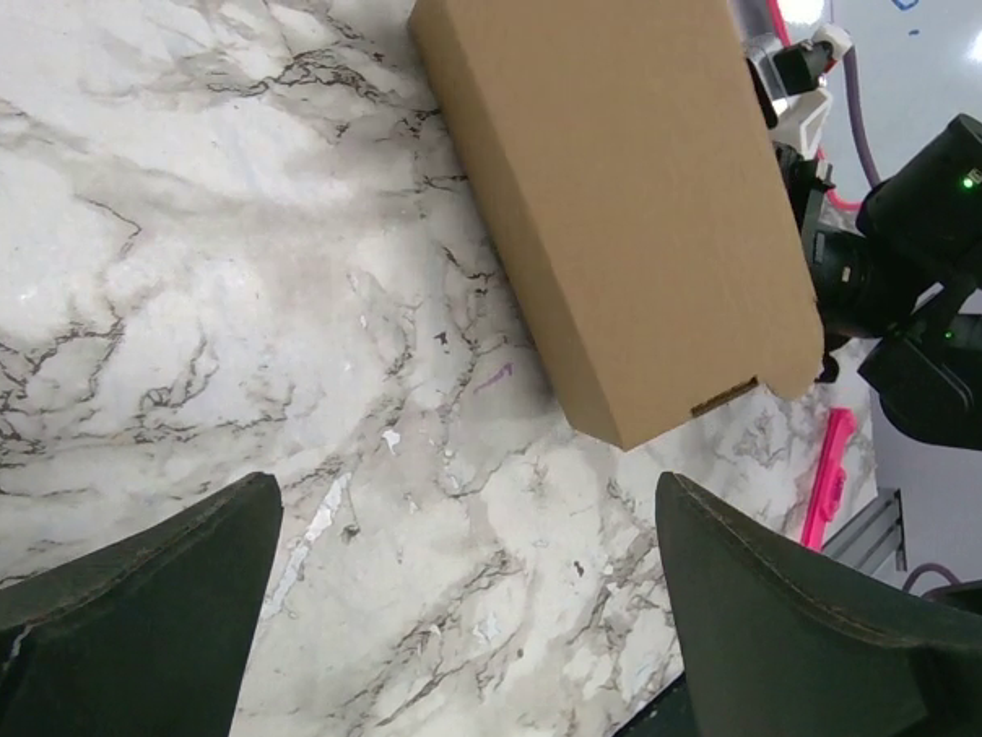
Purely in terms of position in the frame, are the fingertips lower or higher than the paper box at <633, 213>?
Lower
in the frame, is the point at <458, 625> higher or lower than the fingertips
Lower
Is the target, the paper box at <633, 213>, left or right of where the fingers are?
Right
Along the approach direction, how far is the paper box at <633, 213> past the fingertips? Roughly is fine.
12cm
